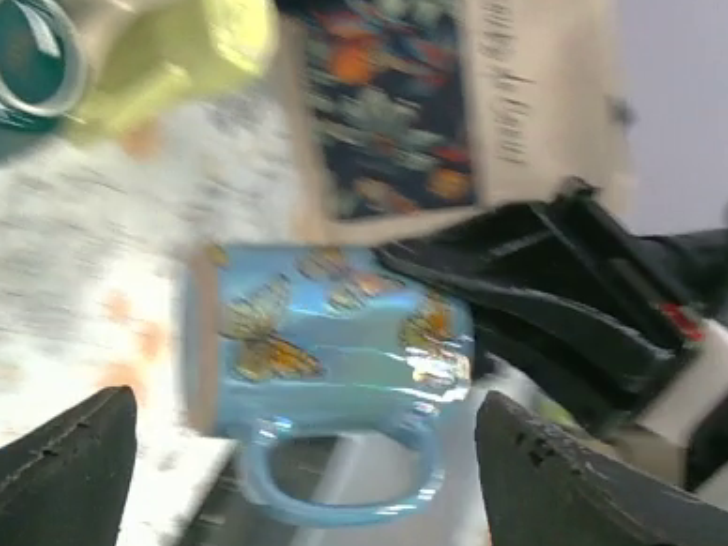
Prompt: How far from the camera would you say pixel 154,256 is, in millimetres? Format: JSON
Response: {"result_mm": 473}

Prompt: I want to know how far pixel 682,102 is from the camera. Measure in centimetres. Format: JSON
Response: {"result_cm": 74.9}

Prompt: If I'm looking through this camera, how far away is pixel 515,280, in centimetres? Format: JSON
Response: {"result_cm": 31.9}

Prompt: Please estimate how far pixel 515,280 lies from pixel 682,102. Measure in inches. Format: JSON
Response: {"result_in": 20.7}

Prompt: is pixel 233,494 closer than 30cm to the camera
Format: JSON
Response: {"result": false}

